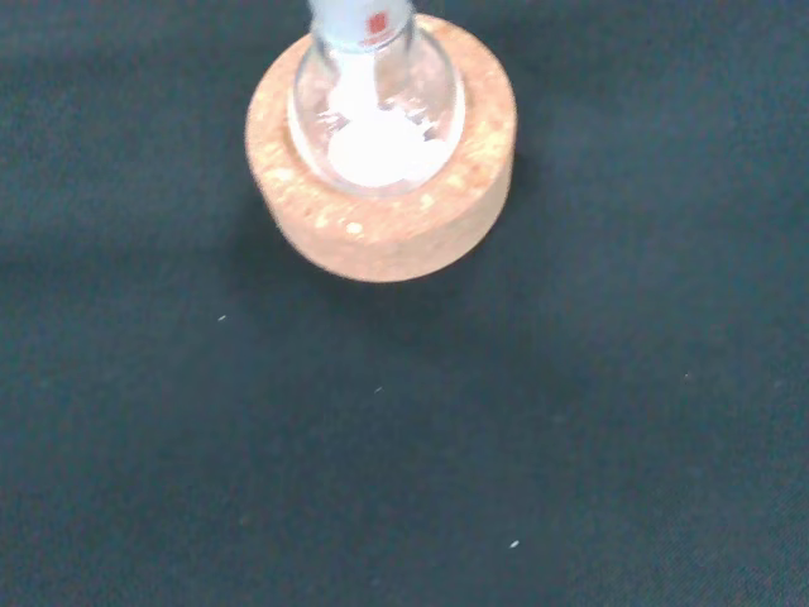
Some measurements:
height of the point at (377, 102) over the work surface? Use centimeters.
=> 4.9 centimeters
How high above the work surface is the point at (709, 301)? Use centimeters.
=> 0.0 centimeters
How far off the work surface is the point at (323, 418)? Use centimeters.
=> 0.0 centimeters
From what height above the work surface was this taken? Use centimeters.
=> 21.5 centimeters
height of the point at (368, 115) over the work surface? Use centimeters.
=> 4.6 centimeters
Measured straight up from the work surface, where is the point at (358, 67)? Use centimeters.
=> 6.0 centimeters
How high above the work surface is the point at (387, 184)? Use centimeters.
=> 3.3 centimeters
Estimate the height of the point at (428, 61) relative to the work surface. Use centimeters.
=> 5.0 centimeters
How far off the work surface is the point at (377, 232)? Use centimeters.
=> 2.9 centimeters
